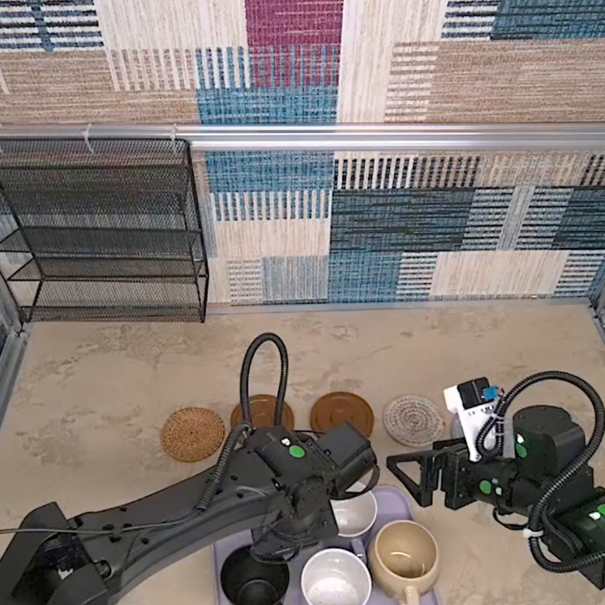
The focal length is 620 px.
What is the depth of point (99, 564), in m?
0.451
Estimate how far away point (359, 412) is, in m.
1.053
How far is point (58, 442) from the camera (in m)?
1.040
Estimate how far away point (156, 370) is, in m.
1.141
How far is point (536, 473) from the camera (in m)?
0.633
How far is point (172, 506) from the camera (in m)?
0.505
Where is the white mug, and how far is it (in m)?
(336, 584), 0.866 m
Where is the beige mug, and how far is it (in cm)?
(404, 554), 89.3 cm
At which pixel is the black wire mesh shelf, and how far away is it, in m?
(73, 225), 1.111 m
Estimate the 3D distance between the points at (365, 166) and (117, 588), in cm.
80.4
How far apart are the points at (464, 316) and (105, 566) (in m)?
0.934
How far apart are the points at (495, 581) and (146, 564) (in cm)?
59.4
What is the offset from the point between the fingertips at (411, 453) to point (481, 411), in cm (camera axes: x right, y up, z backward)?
6.2, 6.2, 9.2
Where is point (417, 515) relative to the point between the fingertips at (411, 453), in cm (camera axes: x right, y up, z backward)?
3.6, -11.3, -13.8
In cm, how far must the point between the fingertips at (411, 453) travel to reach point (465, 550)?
21.9
